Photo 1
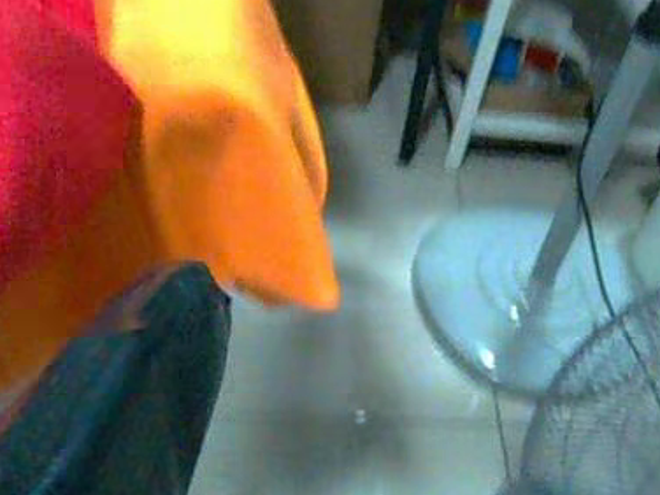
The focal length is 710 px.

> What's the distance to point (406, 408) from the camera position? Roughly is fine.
The camera's distance to point (406, 408) comes out to 39 inches.
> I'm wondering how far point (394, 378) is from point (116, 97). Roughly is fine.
The distance of point (116, 97) from point (394, 378) is about 35 inches.
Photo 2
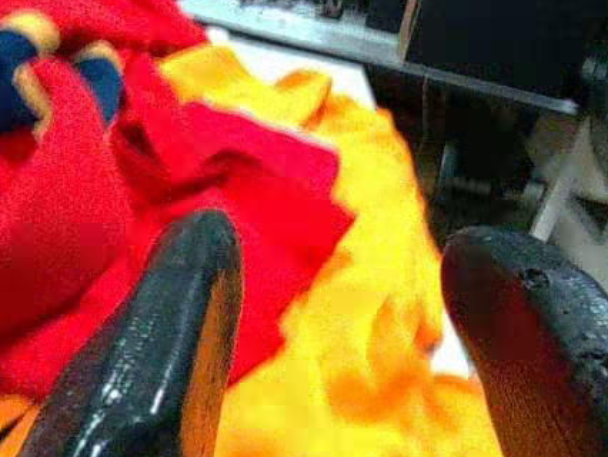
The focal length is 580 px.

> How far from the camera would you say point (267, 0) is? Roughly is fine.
The z-distance from the camera to point (267, 0) is 47 inches.
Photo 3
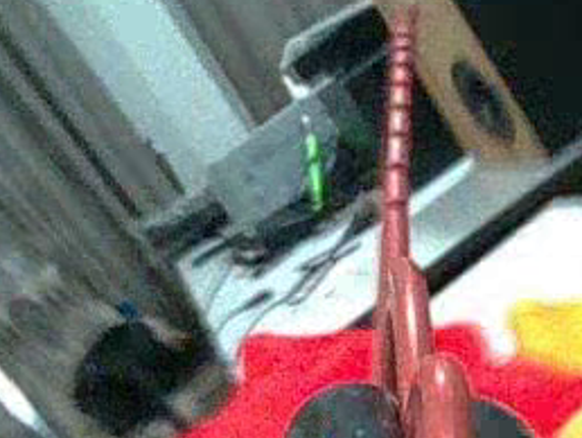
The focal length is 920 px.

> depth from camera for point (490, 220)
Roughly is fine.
Point (490, 220) lies at roughly 38 inches from the camera.
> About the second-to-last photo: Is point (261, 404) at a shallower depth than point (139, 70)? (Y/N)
Y
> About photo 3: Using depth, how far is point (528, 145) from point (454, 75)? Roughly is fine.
The distance separating point (528, 145) and point (454, 75) is roughly 5 inches.
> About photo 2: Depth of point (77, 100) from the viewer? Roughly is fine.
Point (77, 100) appears at a camera distance of 8 inches.
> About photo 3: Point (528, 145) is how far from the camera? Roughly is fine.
The camera's distance to point (528, 145) comes out to 40 inches.
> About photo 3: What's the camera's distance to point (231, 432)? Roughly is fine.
The range from the camera to point (231, 432) is 20 inches.
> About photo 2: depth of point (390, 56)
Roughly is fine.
The camera sees point (390, 56) at a depth of 38 inches.
